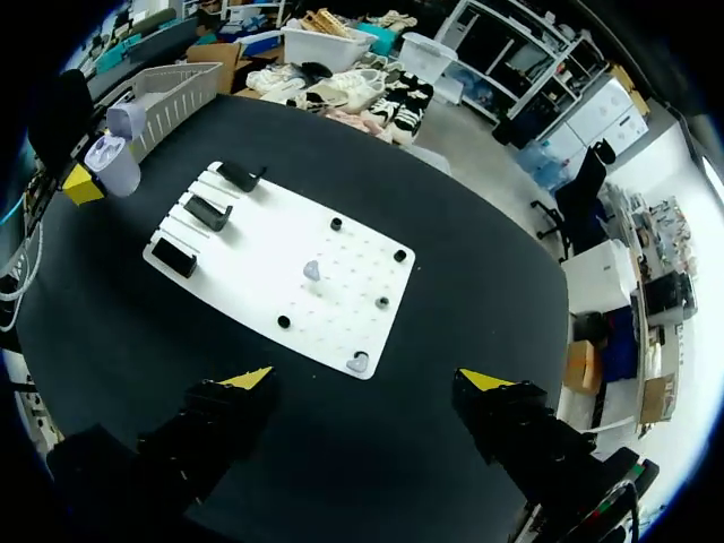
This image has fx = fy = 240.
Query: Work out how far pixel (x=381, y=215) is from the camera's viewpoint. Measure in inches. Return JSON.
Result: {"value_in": 12}
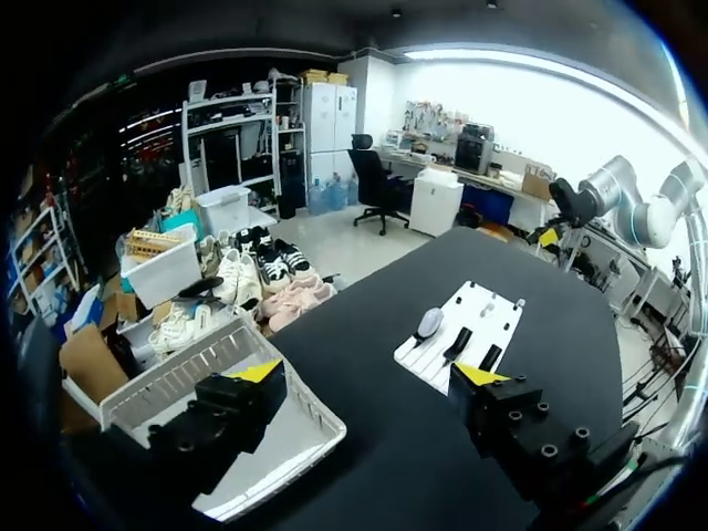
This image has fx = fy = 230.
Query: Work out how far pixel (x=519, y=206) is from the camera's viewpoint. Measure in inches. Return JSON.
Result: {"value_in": 101}
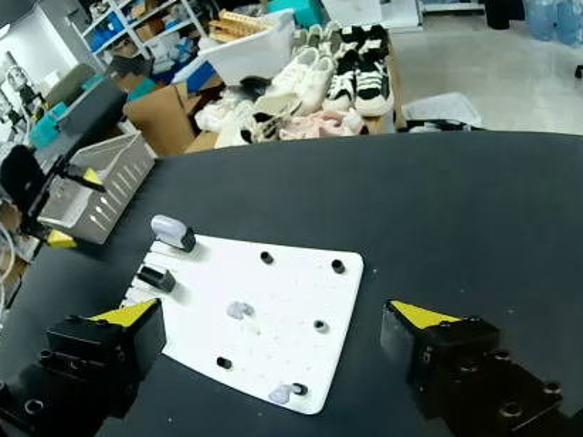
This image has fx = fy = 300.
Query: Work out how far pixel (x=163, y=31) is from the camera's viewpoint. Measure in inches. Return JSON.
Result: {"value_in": 116}
